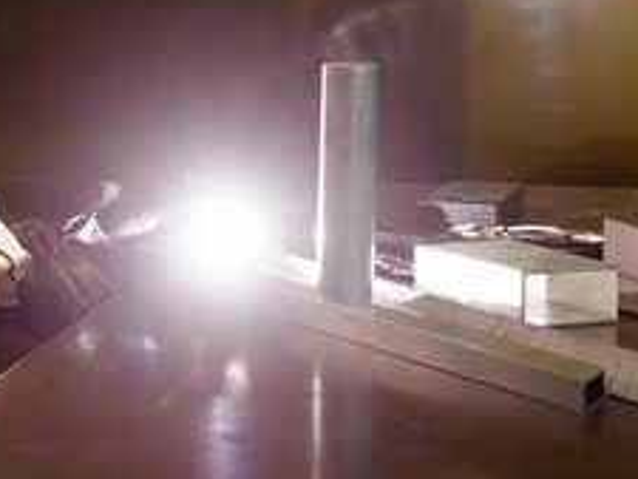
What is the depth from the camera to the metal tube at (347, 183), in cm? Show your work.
Edge pixels: (351, 60), (342, 304)
Real size across the view ≈ 21.0 cm
Apparent size = sqrt((351 - 342)^2 + (304 - 60)^2) = 244 px
Focal length ≈ 1620 px
Distance from the camera = focal length * real size / apparent size = 1620 * 21.0 / 244 = 139.4 cm
